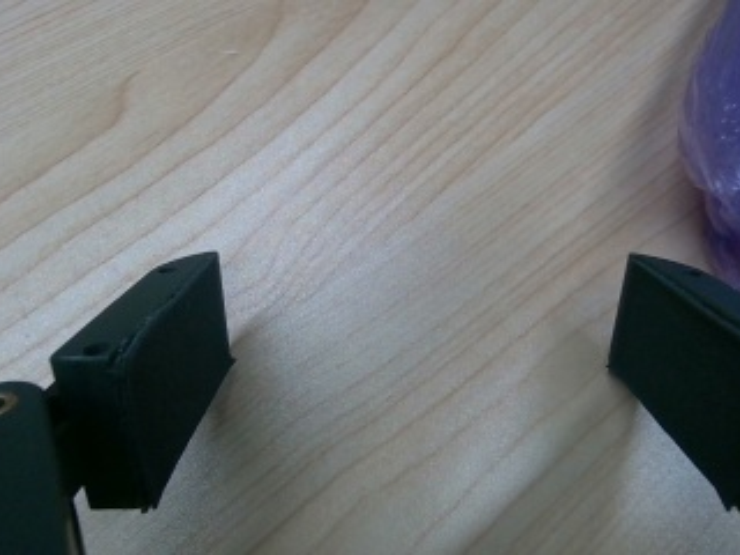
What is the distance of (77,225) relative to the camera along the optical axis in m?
0.118

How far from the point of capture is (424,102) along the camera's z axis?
13.3cm

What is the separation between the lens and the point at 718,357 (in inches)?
2.63

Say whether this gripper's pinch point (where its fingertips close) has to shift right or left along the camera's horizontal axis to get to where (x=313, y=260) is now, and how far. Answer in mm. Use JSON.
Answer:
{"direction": "left", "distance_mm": 24}

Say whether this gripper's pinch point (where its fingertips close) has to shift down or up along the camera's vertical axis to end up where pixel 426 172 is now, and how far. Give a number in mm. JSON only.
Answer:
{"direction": "up", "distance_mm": 33}

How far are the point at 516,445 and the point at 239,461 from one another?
53mm

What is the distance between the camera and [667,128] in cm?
12.8

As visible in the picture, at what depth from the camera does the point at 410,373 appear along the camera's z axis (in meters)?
0.101

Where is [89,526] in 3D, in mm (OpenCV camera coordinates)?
(-46, 41, 83)

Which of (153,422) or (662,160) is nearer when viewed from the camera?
(153,422)

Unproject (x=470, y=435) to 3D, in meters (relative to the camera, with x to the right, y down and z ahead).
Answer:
(0.019, 0.030, 0.096)

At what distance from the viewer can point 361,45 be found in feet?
0.469

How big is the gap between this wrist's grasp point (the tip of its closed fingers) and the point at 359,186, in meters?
0.034

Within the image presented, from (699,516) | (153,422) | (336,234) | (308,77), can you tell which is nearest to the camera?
(153,422)

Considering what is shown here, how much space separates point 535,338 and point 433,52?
87 mm

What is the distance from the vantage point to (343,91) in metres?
0.135

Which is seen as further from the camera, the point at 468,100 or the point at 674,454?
the point at 468,100

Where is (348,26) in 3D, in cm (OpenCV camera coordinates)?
(-0.6, -7.3, 14.7)

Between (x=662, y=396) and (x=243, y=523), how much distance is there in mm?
74

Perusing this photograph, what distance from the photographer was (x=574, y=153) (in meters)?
0.125

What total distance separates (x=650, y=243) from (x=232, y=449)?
0.101m

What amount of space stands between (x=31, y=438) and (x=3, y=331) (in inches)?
2.56

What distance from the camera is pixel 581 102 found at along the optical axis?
0.133m

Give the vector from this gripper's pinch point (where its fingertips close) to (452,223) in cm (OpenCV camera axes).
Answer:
(0.7, -2.0, 0.4)

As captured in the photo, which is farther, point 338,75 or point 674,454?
point 338,75

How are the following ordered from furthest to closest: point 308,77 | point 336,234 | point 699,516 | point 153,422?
point 308,77 > point 336,234 > point 699,516 > point 153,422
